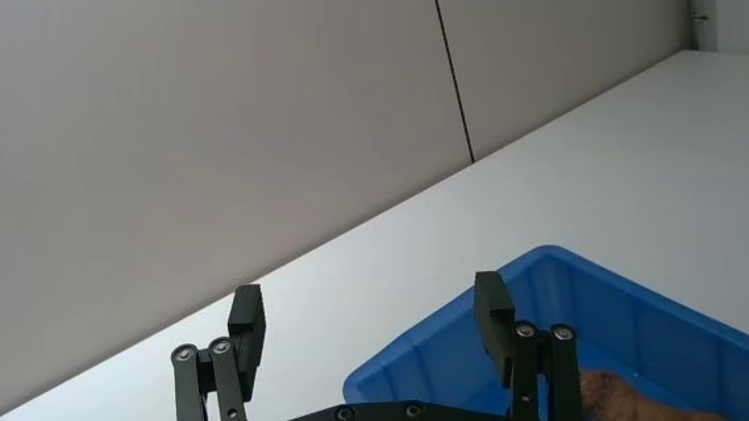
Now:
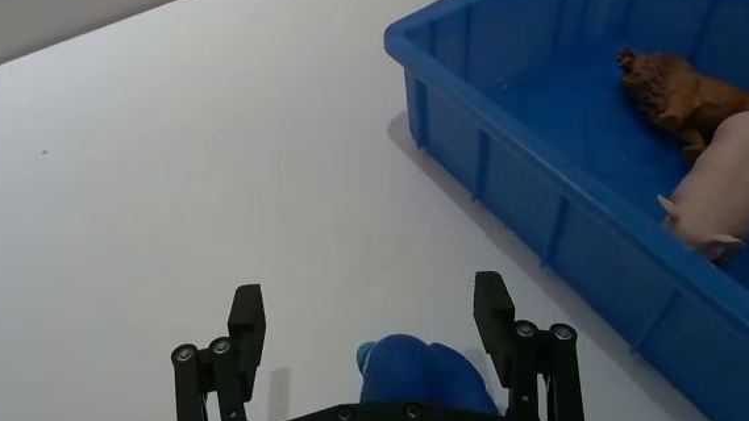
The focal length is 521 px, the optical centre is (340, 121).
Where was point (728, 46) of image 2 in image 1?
[662, 359]
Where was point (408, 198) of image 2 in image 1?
out of view
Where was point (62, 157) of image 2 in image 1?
out of view
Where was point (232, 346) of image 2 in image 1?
on the gripper
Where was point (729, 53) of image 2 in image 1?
[666, 365]
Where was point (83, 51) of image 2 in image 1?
[111, 375]
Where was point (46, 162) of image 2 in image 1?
out of view
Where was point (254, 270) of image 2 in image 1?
out of view
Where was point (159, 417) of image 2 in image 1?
out of view
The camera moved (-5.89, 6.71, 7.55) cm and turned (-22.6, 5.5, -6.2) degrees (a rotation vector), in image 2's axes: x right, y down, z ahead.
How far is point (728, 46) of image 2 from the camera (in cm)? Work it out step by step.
In image 1: (662, 359)
Lens distortion: small
With the camera's turn undone = (662, 359) rotated by (22.6, -5.5, 6.2) degrees = (557, 159)
Parallax in x = 557 − 728 = -171 px
Pixels from centre = 557 − 340 = 217 px
Depth = (focal length × move right − pixels from centre × move ahead) ÷ parallax = (521 × (-5.89) − 217 × 7.55) ÷ (-171) = (-3068.69 − 1638.35) ÷ (-171) = -4707.04 ÷ (-171) = 27.5 cm
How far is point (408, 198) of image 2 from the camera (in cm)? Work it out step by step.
In image 1: out of view, so can't triangulate
Depth by eye ≈ 27.0 cm
